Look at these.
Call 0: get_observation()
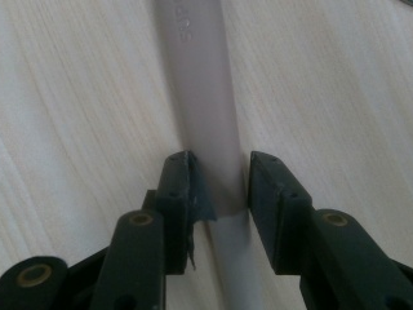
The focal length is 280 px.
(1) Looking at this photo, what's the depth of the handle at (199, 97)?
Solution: 93 mm
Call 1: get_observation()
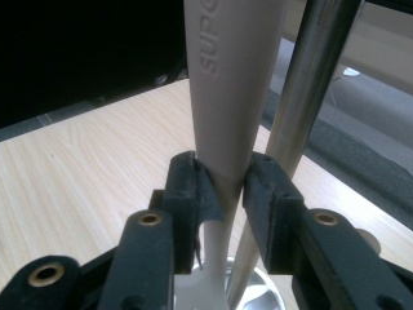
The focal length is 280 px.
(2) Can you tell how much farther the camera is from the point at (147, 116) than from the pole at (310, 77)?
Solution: 469 mm
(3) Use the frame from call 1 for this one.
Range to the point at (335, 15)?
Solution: 121 mm
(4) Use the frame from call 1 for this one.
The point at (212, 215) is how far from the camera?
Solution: 89 mm
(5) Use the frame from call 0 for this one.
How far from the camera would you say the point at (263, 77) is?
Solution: 120 mm
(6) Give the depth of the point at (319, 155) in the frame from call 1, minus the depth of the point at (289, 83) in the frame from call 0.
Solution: 1525 mm
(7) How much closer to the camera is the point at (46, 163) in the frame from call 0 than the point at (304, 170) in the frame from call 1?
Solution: 423 mm
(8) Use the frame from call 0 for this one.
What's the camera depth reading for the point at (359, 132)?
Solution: 124 mm
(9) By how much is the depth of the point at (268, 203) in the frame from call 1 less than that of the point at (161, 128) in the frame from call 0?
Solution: 38 mm
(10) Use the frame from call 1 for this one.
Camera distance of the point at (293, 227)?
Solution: 75 mm
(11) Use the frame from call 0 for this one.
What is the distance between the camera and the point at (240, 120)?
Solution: 118 mm
